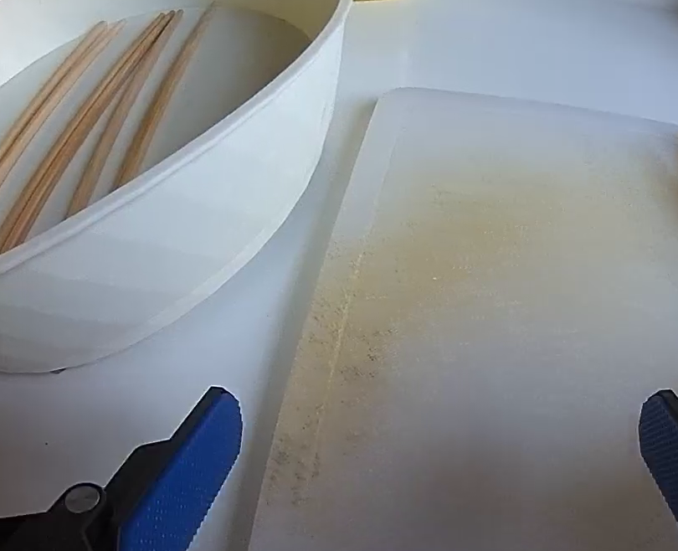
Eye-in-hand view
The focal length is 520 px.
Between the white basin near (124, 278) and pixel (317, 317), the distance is 2.6 in.
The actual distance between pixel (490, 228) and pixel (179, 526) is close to 5.9 in.
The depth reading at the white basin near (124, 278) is 5.6 in.
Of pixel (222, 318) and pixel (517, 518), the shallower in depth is pixel (517, 518).
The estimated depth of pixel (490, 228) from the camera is 7.4 in.
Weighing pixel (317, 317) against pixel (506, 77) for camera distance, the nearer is pixel (317, 317).
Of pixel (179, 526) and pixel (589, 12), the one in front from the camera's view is pixel (179, 526).
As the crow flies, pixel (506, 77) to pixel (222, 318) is 7.9 in.
